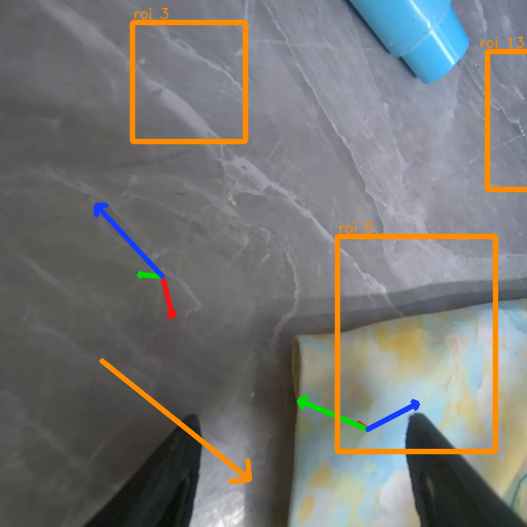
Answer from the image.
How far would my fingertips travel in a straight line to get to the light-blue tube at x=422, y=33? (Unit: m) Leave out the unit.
0.157
